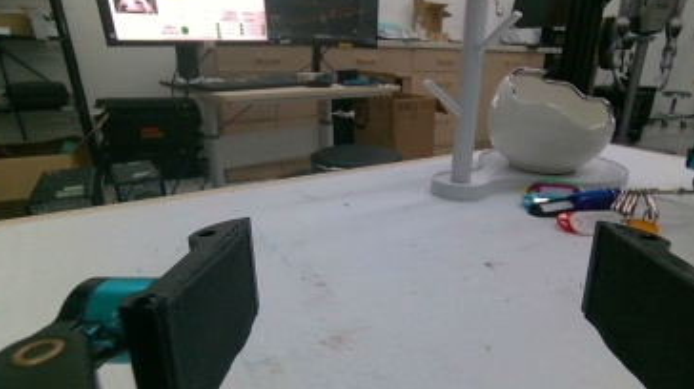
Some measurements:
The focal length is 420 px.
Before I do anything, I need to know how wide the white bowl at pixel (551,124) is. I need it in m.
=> 0.125m
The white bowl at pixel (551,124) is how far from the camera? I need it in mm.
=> 416mm
